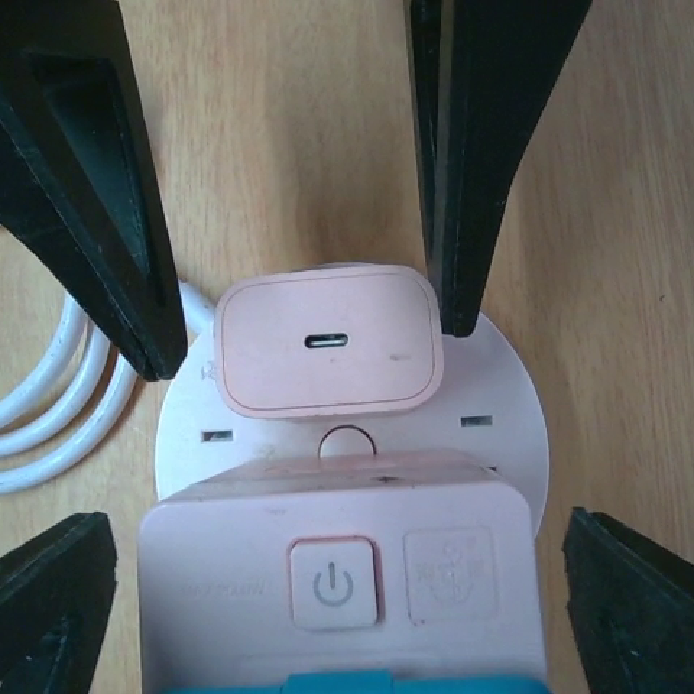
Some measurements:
gripper aperture needed for the power button seen at column 333, row 584? [cm] Answer: Just about 1.2 cm.
How far into the scene is the power button seen at column 333, row 584, counting from the camera? [cm] Answer: The depth is 8.1 cm.
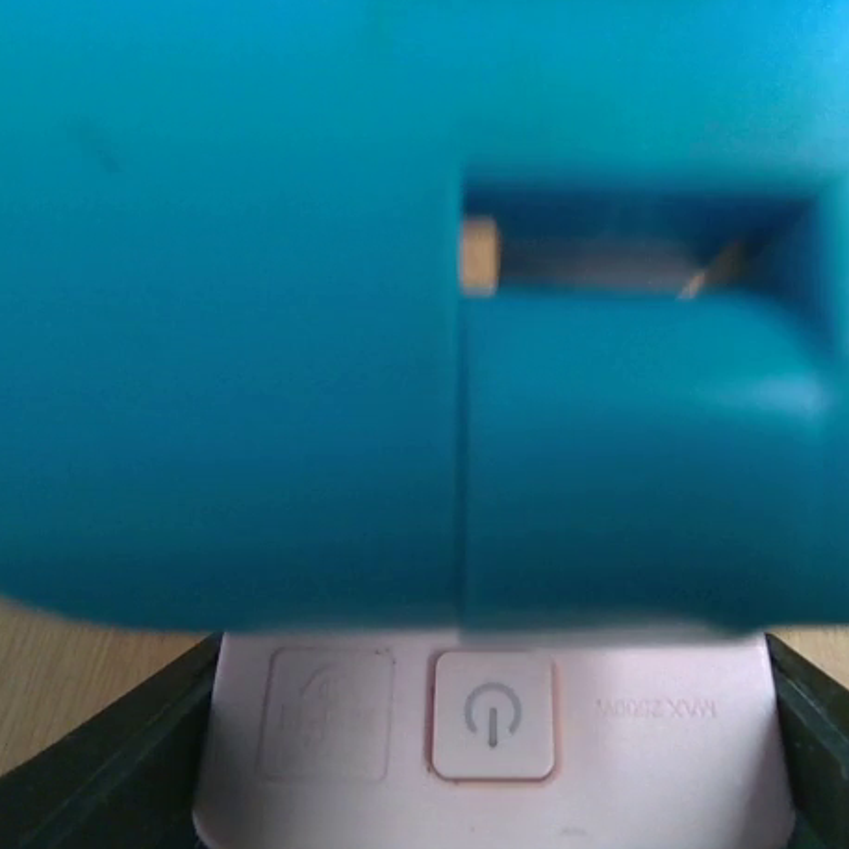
How far into the scene is the power button seen at column 494, row 697, counting from the camera? [cm] Answer: The depth is 7.3 cm.
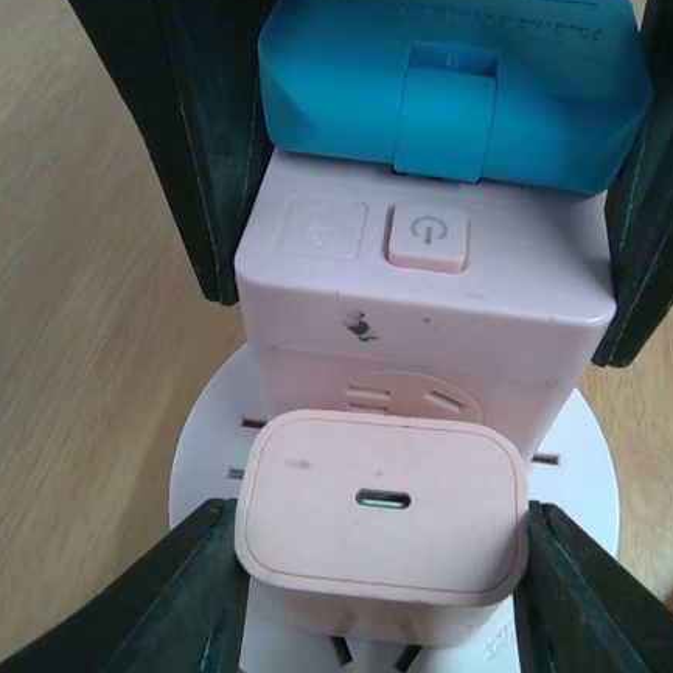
How far into the scene is the power button seen at column 426, row 240, counting from the camera? [cm] Answer: The depth is 9.3 cm.
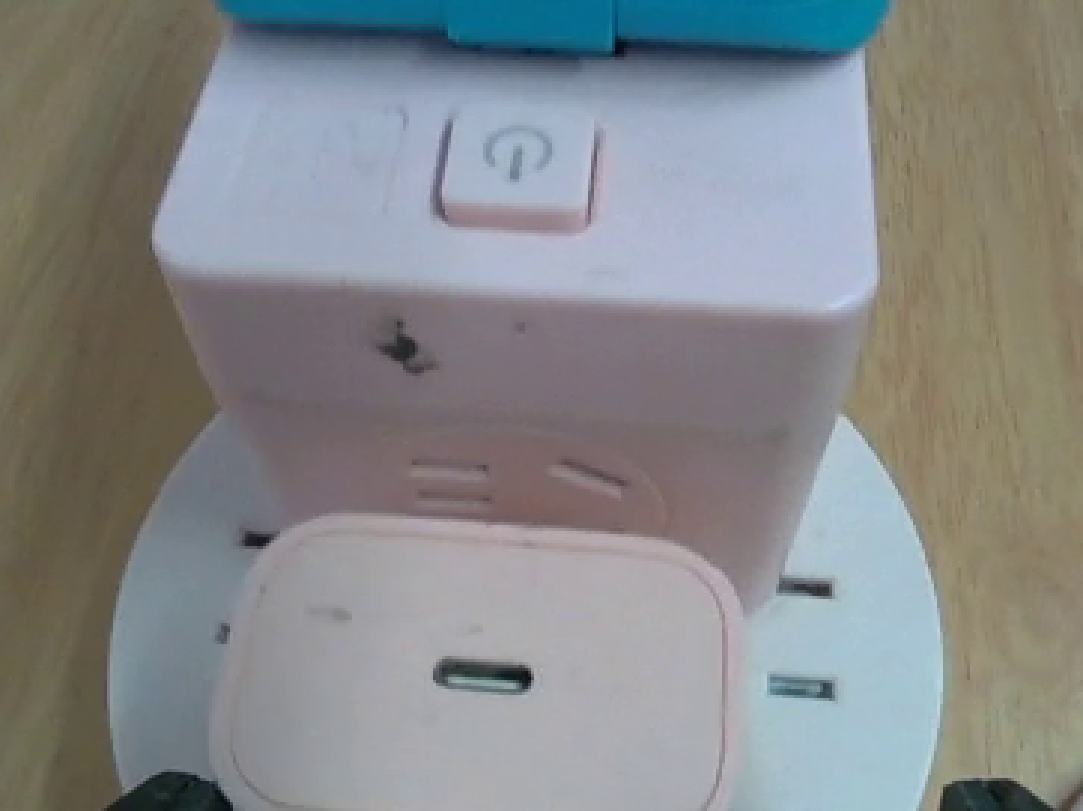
How far into the scene is the power button seen at column 520, row 159, counting from the camera? [cm] Answer: The depth is 9.5 cm.
